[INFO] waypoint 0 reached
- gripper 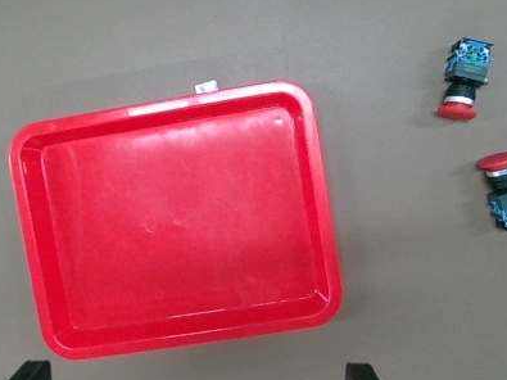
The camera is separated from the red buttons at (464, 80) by 52.0 cm.
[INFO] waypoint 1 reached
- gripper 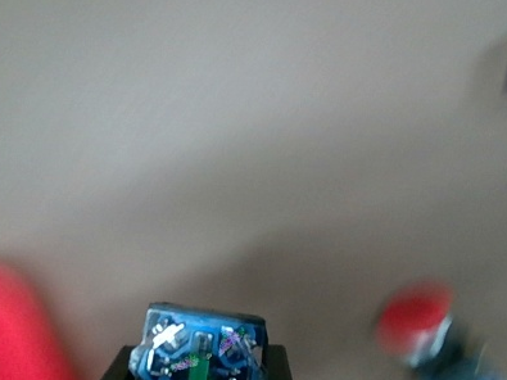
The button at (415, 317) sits 27.2 cm from the camera.
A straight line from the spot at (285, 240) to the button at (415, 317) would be 8.1 cm long.
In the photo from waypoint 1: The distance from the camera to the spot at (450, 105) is 28.0 cm.
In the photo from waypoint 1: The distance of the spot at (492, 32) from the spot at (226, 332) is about 23.6 cm.
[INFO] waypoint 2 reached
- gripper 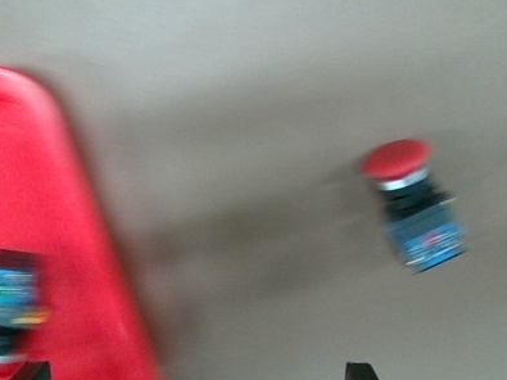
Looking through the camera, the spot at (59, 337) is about 33.8 cm away.
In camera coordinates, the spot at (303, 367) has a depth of 36.3 cm.
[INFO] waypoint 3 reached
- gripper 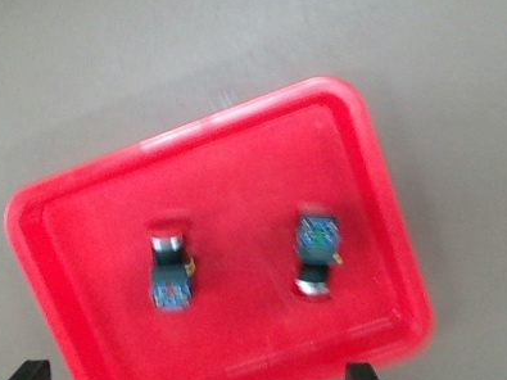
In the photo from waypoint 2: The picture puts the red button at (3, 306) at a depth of 29.8 cm.
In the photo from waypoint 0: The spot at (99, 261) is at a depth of 55.8 cm.
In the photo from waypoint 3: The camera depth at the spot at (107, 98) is 43.9 cm.
